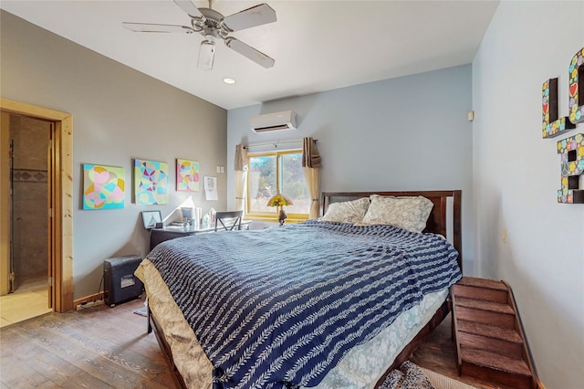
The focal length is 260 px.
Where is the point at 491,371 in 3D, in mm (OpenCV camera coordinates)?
(1220, 1081, 1573)

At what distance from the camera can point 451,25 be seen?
7.83 feet

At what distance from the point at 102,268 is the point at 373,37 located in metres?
3.89

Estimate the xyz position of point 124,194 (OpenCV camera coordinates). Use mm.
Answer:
(-2070, -6, 3178)

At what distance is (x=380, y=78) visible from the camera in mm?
3479

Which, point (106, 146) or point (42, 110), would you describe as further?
point (106, 146)

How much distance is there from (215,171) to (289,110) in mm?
1689

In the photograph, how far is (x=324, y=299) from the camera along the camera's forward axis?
1.05 metres

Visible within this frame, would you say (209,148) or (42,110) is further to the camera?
(209,148)

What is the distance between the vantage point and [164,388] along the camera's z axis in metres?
1.55

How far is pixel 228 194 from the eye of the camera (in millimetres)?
4766

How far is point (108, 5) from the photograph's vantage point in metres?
2.15

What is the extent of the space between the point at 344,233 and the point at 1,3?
3.62 meters

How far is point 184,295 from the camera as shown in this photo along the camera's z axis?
4.49 feet

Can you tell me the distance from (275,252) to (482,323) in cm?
162

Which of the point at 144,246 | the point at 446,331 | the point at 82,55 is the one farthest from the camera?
the point at 144,246

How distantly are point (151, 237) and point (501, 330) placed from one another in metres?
3.69

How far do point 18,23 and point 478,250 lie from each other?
510cm

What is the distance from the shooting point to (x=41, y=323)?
2.39m

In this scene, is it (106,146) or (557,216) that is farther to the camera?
(106,146)

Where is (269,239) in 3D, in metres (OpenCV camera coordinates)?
(-0.19, 0.38, 2.13)

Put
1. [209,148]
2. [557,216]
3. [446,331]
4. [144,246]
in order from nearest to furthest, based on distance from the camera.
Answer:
[557,216], [446,331], [144,246], [209,148]

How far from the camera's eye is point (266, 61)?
2395 millimetres
